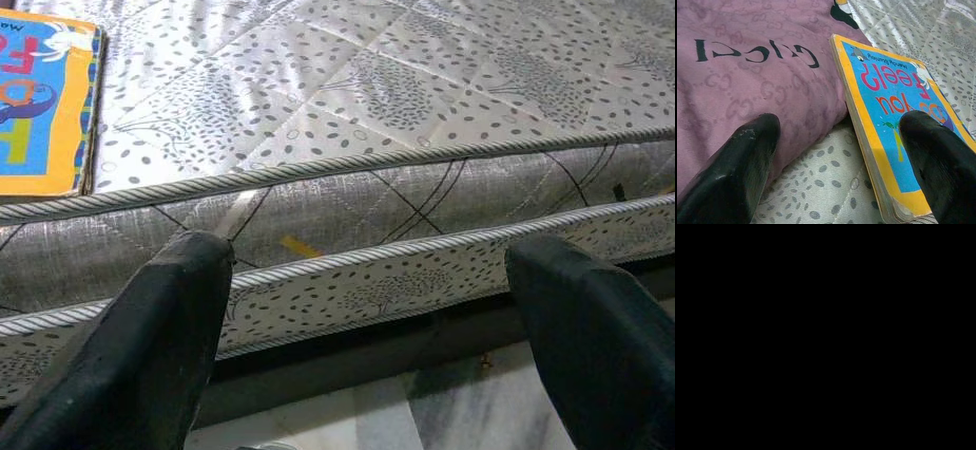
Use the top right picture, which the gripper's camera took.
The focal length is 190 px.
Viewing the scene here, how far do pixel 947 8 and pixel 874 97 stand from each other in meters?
0.451

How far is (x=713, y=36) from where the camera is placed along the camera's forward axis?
14.7cm

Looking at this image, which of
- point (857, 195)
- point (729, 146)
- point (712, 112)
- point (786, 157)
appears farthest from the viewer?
point (857, 195)

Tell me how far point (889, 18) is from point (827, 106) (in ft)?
1.019

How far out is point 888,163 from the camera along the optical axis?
140 mm

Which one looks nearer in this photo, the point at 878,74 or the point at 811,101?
the point at 811,101

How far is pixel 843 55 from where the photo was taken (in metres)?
0.196

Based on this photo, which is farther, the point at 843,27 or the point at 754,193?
the point at 843,27

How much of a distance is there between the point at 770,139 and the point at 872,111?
0.348 ft

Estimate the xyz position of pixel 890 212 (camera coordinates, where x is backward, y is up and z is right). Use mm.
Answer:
(-122, -65, 40)

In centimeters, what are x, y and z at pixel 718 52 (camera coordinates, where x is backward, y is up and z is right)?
(-12.7, 4.0, -7.4)

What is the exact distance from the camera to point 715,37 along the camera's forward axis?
0.474ft

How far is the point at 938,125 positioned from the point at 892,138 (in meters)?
0.082

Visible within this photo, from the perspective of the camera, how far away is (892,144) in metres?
0.154

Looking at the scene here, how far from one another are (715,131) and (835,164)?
10.6 cm

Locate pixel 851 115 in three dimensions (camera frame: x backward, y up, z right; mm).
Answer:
(-167, -3, 20)

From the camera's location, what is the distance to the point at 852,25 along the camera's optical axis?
0.293 m

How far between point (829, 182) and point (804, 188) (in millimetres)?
21

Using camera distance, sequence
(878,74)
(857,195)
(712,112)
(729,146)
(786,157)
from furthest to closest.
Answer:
1. (878,74)
2. (857,195)
3. (786,157)
4. (712,112)
5. (729,146)

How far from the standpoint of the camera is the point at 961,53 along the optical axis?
1.157 ft

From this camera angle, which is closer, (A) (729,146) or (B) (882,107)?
(A) (729,146)

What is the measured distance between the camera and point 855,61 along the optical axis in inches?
7.98

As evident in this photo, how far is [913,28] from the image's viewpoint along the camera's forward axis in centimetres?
36.7
